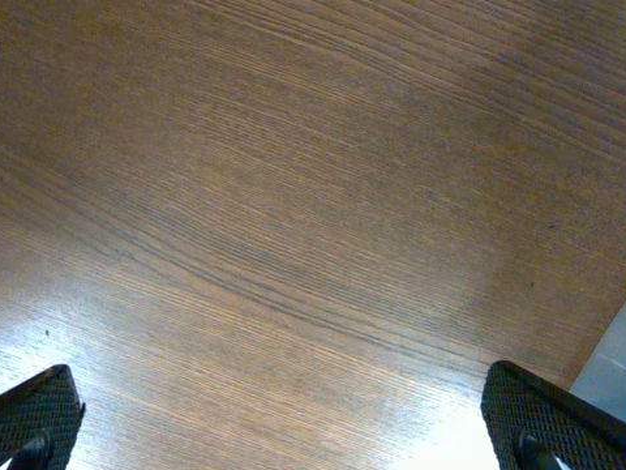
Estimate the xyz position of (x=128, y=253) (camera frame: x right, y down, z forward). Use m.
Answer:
(-0.124, 0.013, 0.276)

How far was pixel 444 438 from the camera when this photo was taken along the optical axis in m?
0.301

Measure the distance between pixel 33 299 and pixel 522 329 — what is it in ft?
1.093

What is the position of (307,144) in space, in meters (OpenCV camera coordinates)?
(-0.004, -0.055, 0.259)

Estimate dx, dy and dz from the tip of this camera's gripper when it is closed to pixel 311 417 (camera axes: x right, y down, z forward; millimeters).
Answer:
(5, 95, 205)

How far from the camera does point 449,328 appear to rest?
283mm

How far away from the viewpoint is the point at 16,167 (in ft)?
0.866

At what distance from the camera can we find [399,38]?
24.5 centimetres

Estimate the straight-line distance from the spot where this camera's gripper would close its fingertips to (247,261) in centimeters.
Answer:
18.5

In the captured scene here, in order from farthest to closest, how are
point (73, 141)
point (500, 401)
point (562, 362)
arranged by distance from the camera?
point (562, 362)
point (73, 141)
point (500, 401)

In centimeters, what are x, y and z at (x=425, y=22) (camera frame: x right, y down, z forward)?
(6.3, -12.0, 24.3)

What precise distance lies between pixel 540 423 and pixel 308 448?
0.858 ft

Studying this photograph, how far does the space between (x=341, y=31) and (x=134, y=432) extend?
0.309 meters

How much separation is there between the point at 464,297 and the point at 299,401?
13.3 centimetres

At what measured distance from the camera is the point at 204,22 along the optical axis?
24.4 cm

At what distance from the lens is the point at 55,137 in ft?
0.852

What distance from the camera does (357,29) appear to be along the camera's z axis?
0.801ft

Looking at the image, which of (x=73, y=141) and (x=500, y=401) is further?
(x=73, y=141)

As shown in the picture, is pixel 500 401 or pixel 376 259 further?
pixel 376 259

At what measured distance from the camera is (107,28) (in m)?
0.245

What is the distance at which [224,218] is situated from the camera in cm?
26.9

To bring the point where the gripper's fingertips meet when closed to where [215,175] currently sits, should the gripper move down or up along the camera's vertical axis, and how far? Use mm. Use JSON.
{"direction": "up", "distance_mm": 71}

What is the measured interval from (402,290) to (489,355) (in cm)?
7.5

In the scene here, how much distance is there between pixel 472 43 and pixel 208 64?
0.503 ft

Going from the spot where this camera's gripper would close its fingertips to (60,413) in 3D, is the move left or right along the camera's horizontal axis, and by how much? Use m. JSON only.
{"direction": "left", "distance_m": 0.045}

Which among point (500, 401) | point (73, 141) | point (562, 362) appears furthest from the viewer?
point (562, 362)
